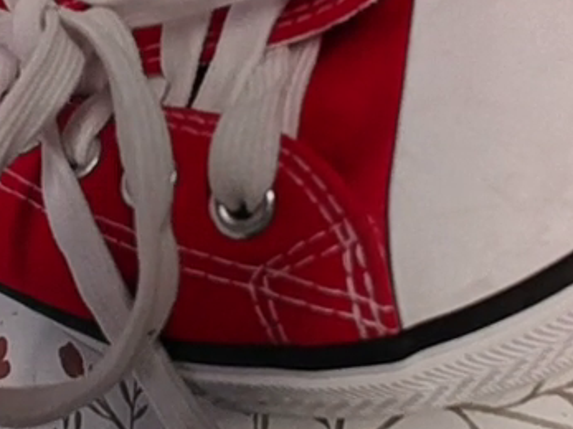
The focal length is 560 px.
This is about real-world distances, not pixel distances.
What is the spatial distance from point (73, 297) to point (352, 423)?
5.7 centimetres

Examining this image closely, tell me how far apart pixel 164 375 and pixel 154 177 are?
0.033 metres

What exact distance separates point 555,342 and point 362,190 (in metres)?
0.033

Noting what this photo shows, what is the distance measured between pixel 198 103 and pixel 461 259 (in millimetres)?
50

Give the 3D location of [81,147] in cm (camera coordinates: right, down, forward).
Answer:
(-3.4, -1.1, 8.9)

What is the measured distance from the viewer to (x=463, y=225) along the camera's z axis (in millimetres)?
68

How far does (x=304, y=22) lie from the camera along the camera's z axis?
0.088 m

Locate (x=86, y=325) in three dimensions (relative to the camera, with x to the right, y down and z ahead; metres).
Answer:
(-0.035, 0.020, 0.094)

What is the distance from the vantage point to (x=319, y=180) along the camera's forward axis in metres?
0.075

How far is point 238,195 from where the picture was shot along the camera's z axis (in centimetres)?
7.7

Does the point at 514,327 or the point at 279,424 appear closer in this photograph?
the point at 514,327

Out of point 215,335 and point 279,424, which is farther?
point 279,424

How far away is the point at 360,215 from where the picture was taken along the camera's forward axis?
73 mm

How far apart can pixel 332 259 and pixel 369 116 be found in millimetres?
22

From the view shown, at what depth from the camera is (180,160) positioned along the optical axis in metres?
0.083

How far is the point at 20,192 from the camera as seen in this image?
0.090 metres

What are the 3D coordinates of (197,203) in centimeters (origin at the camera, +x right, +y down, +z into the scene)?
(-1.3, -0.2, 8.1)

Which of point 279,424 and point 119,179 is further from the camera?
point 279,424

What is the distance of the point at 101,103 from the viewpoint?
90 mm

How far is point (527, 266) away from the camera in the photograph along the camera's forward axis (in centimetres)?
6.5

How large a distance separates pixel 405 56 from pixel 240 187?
0.102 ft
